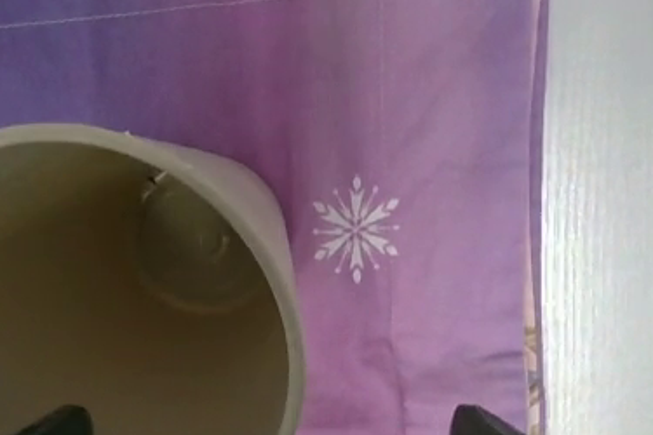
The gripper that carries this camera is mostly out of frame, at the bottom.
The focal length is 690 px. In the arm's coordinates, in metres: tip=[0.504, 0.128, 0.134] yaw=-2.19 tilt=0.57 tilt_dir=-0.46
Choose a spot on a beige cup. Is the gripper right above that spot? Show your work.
Beige cup: at (105, 272)
Where the gripper would land: (268, 414)
Gap right in the picture: about -0.062 m
Gap up in the picture: about 0.011 m
Picture right, in the arm's axes = (cos(yaw), sin(yaw)) = (cos(-2.19), sin(-2.19)) = (-0.580, -0.814)
Picture up, in the arm's axes = (-sin(yaw), cos(yaw)) = (0.814, -0.580)
Move = gap right * picture right + gap up * picture up = -0.062 * (-0.580, -0.814) + 0.011 * (0.814, -0.580) = (0.045, 0.044) m
Goal = tip + move = (0.504, 0.128) + (0.045, 0.044) = (0.549, 0.172) m
Length of the move = sqrt(0.045^2 + 0.044^2) = 0.063 m
Lined up (within 0.02 m)? 0.063 >= 0.02, so no
